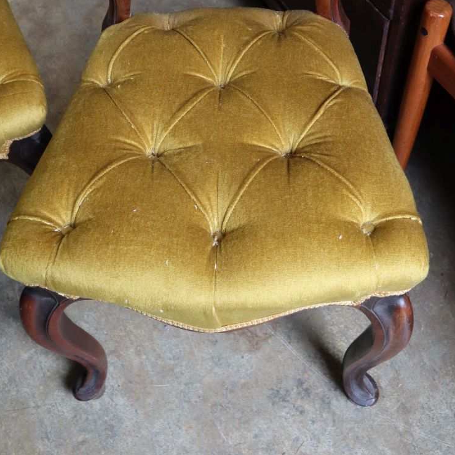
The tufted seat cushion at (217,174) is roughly 0.40 metres across.
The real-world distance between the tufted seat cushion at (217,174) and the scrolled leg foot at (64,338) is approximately 0.30 metres.
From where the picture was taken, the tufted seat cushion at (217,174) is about 1.16 metres away.
